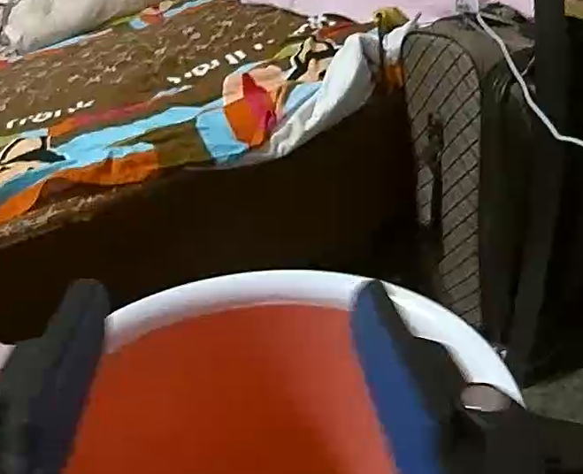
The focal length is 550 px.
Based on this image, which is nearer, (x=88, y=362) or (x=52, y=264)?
(x=88, y=362)

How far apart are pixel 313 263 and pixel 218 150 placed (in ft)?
0.780

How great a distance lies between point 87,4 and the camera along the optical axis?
1.716m

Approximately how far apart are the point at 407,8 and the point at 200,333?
3.366 feet

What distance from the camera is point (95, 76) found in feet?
3.972

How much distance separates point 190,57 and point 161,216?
2.094ft

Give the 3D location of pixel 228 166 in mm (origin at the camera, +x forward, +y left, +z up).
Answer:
(684, 79, 89)

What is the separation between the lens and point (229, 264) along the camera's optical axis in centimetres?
75.2

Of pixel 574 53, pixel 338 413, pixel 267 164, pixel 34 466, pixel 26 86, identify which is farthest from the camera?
pixel 26 86

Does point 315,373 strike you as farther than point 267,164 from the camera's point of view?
No

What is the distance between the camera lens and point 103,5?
1.738m

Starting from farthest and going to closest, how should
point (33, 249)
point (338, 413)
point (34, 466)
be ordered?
point (33, 249) → point (338, 413) → point (34, 466)

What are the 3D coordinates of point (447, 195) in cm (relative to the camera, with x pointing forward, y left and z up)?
(76.3, -22.5, 5.4)

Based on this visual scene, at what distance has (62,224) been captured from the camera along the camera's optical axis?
2.063 feet

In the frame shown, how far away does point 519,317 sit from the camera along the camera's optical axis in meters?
0.740

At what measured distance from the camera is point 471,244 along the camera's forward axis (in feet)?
2.469

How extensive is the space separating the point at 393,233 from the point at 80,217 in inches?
18.95

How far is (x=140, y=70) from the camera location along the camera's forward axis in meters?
1.171

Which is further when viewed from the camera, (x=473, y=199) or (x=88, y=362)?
(x=473, y=199)

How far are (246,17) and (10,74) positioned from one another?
741 mm

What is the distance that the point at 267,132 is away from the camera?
701 millimetres

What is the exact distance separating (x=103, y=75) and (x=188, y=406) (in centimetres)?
104.3

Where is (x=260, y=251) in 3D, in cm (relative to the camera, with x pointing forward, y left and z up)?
(76.4, 4.3, -2.1)
